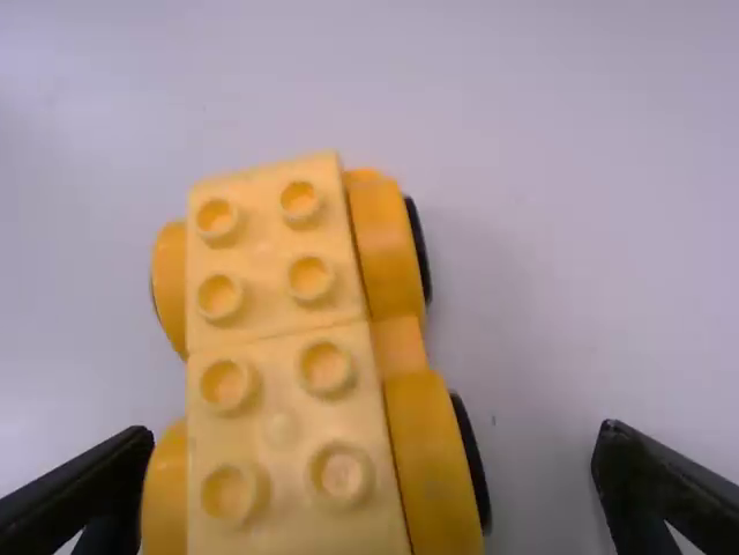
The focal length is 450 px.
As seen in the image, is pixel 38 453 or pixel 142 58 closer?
pixel 38 453

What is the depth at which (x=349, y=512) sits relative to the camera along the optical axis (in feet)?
0.218

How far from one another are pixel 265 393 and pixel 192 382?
0.013 metres

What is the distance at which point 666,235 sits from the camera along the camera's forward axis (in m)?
0.118

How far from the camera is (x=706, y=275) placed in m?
0.113

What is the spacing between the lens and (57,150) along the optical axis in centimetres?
15.6

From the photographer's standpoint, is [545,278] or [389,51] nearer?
[545,278]

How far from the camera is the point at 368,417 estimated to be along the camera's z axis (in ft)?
0.237

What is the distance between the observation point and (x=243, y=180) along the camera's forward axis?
0.301 ft

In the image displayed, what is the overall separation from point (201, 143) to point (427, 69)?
0.260 feet

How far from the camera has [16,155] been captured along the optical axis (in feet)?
0.516

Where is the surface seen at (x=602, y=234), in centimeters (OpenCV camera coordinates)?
(6.2, -1.3, 12.0)

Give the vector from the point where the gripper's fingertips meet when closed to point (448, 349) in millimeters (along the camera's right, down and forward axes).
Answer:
(19, -18, 18)

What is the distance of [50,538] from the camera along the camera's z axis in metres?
0.066

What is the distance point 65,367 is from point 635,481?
0.138m

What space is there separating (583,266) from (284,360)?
0.271 feet

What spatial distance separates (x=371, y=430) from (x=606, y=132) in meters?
0.115

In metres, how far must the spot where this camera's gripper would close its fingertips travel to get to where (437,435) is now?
0.024

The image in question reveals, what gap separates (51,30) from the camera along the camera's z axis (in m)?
0.184

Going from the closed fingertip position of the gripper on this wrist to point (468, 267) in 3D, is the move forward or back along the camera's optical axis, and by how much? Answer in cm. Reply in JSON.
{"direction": "forward", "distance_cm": 2.6}

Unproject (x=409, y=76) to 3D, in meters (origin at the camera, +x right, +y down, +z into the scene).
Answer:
(0.013, -0.069, 0.151)

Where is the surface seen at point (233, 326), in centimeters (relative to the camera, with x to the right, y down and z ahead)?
(-2.4, 0.8, 8.0)

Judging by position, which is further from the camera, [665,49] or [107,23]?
[107,23]

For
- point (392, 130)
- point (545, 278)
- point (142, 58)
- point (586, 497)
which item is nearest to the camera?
point (586, 497)

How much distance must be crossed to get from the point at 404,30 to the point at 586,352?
125 mm

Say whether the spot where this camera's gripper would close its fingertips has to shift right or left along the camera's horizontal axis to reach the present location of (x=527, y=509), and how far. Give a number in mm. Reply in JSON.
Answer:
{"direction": "right", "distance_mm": 33}

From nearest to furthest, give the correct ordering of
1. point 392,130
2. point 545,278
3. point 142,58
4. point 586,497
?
point 586,497 < point 545,278 < point 392,130 < point 142,58
